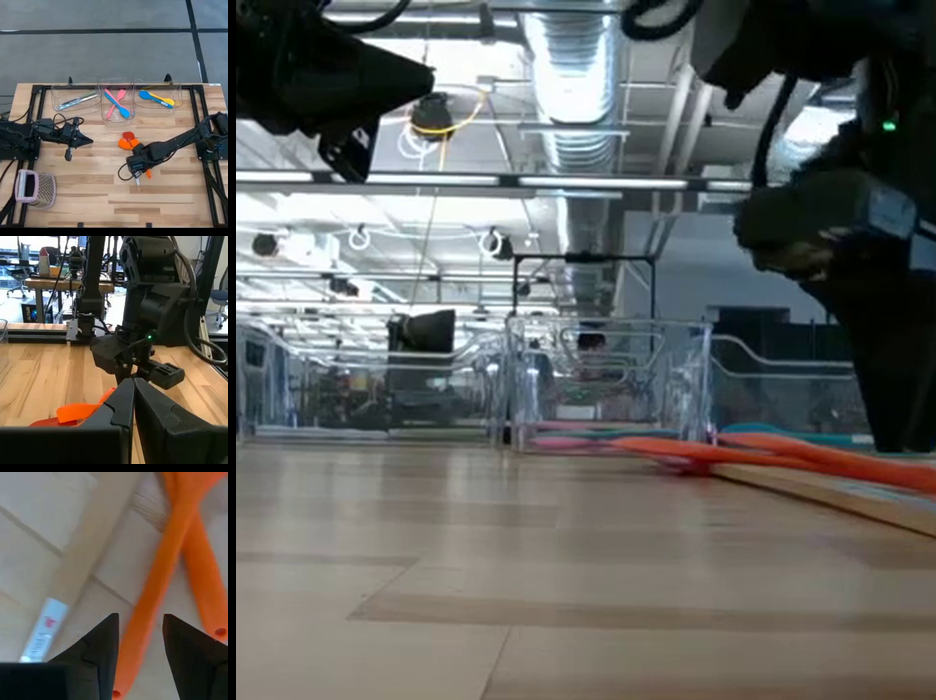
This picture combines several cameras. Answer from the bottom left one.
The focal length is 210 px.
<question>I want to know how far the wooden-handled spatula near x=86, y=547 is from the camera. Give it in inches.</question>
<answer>The distance from the camera to the wooden-handled spatula near x=86, y=547 is 4.8 inches.</answer>
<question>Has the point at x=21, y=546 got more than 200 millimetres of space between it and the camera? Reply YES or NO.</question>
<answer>NO.</answer>
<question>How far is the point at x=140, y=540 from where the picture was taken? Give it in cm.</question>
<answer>Along the camera's viewing axis, the point at x=140, y=540 is 11.9 centimetres out.</answer>
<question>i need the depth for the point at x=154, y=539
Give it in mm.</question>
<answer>The point at x=154, y=539 appears at a camera distance of 118 millimetres.</answer>
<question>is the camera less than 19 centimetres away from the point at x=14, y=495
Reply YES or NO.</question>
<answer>YES.</answer>
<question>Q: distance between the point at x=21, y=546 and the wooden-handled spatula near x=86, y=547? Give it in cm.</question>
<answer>The straight-line distance between the point at x=21, y=546 and the wooden-handled spatula near x=86, y=547 is 3.9 centimetres.</answer>
